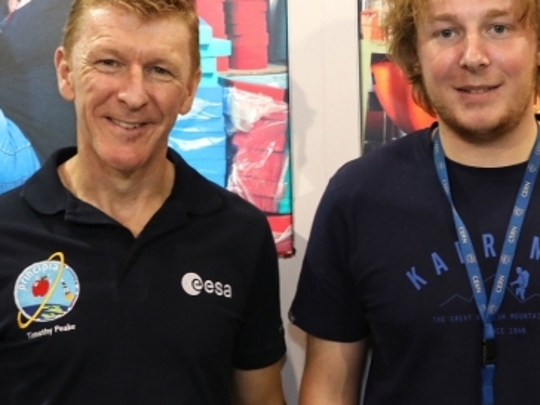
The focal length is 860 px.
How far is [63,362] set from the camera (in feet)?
5.00

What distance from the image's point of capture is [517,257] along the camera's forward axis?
4.79 ft

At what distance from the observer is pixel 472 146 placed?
1529 mm

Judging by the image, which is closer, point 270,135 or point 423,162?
point 423,162

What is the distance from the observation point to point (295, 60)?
1.89 m

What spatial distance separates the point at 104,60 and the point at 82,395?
577mm

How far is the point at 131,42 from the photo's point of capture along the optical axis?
1508 millimetres

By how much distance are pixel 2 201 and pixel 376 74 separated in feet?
2.64

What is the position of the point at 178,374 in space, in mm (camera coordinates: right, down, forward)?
(-159, 304, 1550)

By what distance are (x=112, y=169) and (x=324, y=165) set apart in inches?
20.2

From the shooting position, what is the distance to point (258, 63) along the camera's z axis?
1.89 meters

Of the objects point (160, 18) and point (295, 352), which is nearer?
point (160, 18)

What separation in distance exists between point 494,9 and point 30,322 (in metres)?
0.96

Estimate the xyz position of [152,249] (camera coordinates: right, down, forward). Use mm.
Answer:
(-209, 85, 1574)

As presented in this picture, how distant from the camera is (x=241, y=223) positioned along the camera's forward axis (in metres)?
1.66

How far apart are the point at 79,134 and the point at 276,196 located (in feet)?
1.62

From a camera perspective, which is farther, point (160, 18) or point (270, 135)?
point (270, 135)

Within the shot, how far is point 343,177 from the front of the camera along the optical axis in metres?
1.63

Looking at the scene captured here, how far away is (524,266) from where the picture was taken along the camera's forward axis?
1.45 metres

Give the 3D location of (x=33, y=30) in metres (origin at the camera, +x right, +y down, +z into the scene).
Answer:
(-0.51, -0.37, 1.93)

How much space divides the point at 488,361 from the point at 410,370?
14 cm
